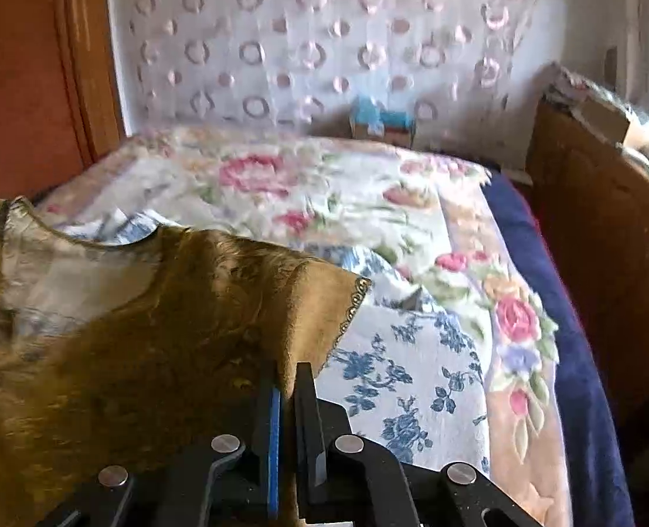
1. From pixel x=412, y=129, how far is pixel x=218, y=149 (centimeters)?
The distance is about 94.6 cm.
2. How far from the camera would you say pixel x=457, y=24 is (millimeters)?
The depth is 1439 mm.
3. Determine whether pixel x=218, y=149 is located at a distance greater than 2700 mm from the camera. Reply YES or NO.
NO
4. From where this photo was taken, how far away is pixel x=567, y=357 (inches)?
22.2 in from the camera.
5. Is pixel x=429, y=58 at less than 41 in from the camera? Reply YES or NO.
NO
